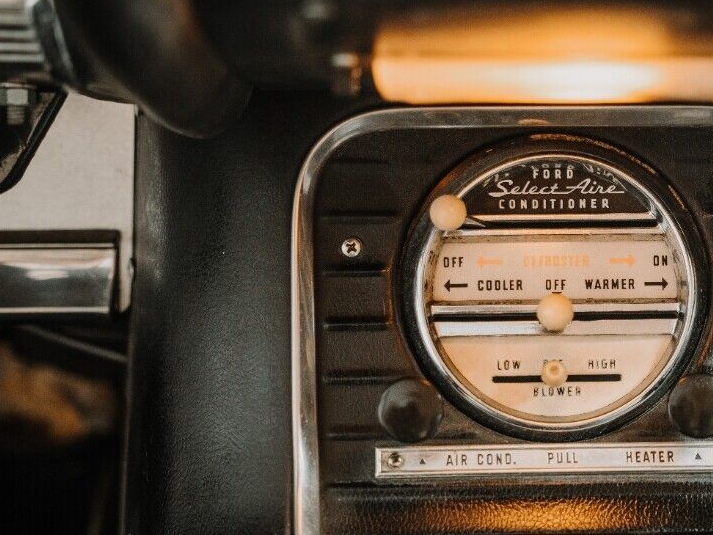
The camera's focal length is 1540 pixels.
Let's figure out how wide the round gauge dial at (555, 289) is.
Answer:
0.105 m
From the camera, how far is the round gauge dial at (555, 289)?
Answer:
0.567 m
